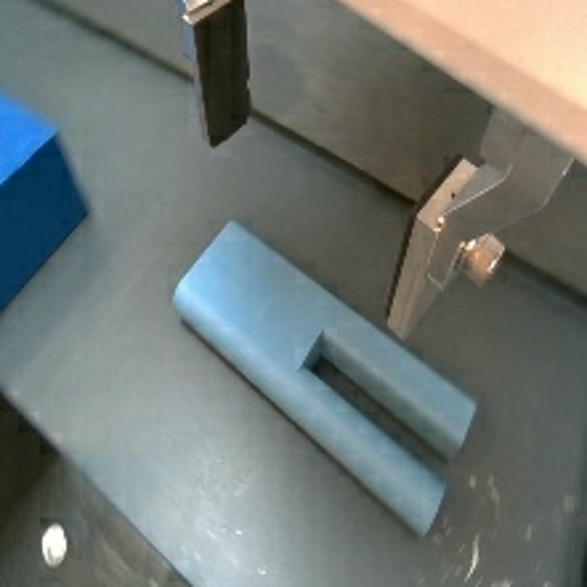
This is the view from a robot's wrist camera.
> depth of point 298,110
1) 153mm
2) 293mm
2
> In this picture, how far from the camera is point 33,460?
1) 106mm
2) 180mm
2
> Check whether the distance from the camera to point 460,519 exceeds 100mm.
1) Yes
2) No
1
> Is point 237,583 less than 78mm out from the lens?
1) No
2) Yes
1
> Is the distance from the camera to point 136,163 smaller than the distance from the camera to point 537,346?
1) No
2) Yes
1
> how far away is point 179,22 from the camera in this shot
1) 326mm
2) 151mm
1
